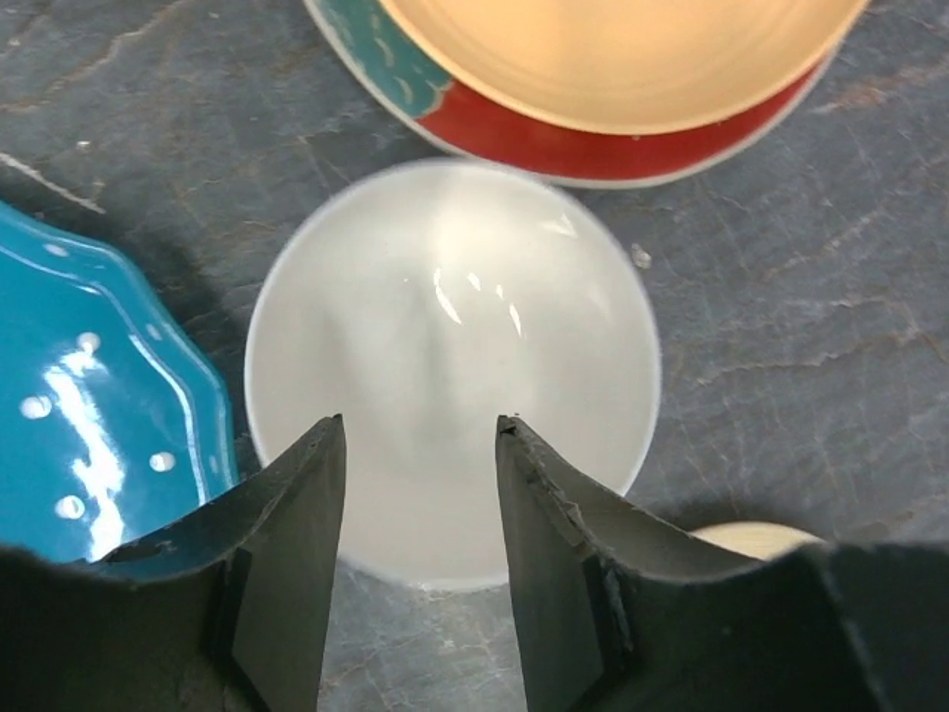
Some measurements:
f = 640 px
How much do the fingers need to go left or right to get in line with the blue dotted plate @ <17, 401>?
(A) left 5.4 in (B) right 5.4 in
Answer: A
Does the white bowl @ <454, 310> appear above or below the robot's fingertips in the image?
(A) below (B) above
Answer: B
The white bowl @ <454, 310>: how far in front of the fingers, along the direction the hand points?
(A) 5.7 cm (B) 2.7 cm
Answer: A
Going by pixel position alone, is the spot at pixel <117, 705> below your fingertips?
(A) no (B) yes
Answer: B
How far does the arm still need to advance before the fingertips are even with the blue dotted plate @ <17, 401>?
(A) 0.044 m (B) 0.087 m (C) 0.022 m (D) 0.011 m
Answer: A
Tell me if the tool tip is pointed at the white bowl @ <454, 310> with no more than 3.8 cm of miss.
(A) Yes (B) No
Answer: A
